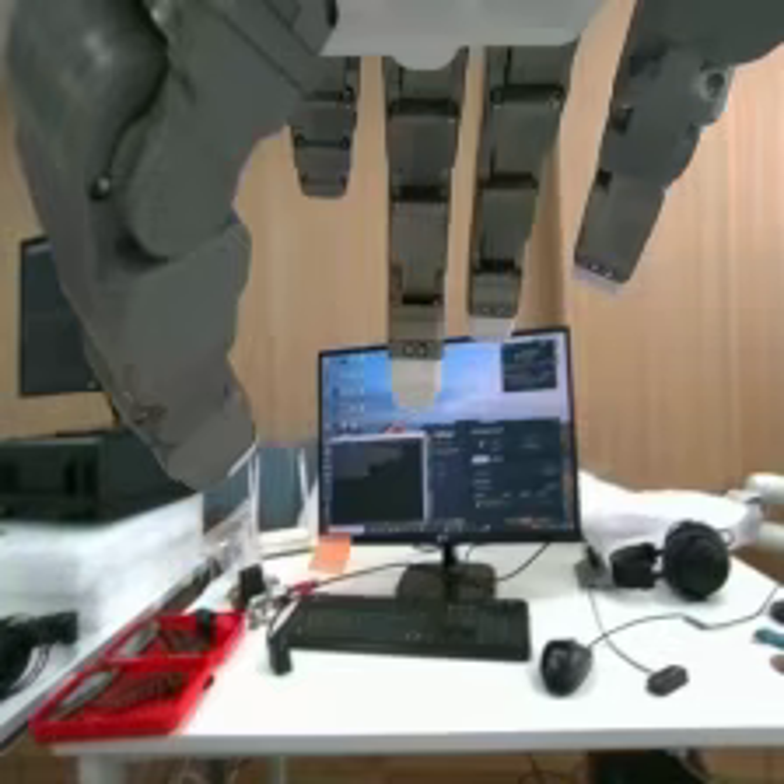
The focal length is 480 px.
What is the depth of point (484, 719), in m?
0.63
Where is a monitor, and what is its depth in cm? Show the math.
Position in the image: (495, 456)
Edge pixels: (320, 449), (571, 435)
Size in pixels = √((571 - 320)² + (449 - 435)²) = 251 px
Real size ≈ 52.8 cm
Distance = focal length × real size / size in pixels = 480 × 52.8 / 251 = 101.0 cm
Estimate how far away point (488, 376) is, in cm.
99.5
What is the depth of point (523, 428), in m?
0.97
